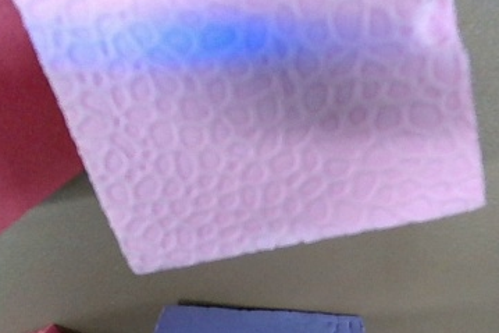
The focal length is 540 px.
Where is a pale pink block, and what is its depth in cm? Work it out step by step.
Pixel: (255, 63)
Opposite edges: (55, 88), (459, 38)
Apparent span = sqrt((459 - 55)^2 + (88 - 38)^2) = 407 px
Physical span: about 5.7 cm
Depth = focal length * physical span / apparent span = 540 * 5.7 / 407 = 7.6 cm
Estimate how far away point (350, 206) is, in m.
0.082
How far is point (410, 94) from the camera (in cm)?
7.3
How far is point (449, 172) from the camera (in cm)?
7.7
